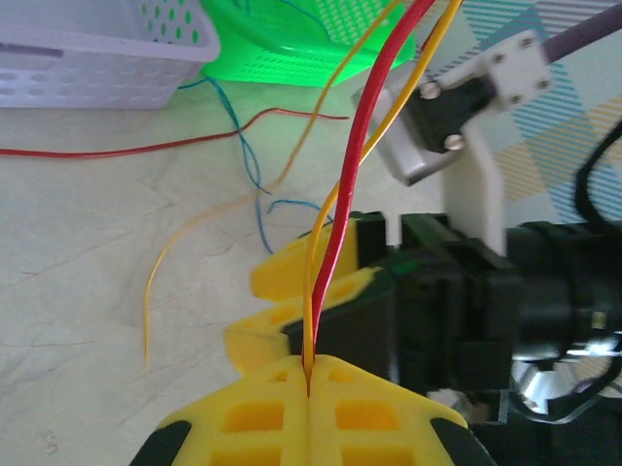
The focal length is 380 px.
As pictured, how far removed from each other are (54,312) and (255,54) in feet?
0.745

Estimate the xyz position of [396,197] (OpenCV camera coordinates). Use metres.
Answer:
(0.110, -0.045, 0.466)

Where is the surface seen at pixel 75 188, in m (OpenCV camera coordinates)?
(-0.148, -0.029, 0.243)

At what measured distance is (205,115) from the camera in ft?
1.066

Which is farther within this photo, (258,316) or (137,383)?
(137,383)

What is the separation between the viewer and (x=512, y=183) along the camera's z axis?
636 mm

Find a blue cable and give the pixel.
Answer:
(247, 159)

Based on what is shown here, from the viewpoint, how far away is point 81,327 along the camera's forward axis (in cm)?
22.2

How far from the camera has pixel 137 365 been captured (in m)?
0.234

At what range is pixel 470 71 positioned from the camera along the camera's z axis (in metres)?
0.123

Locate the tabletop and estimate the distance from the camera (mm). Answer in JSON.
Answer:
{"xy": [78, 272], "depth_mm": 230}

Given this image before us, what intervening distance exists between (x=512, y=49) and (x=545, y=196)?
0.585m

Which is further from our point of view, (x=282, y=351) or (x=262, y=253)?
(x=262, y=253)

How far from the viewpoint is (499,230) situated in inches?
5.37

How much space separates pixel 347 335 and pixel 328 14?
446mm

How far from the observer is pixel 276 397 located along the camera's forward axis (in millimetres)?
71

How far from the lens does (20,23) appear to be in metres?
0.251

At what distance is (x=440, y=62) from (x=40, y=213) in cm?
66.0

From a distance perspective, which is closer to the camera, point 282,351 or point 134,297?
point 282,351

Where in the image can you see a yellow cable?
[308,293]

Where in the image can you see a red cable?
(362, 116)
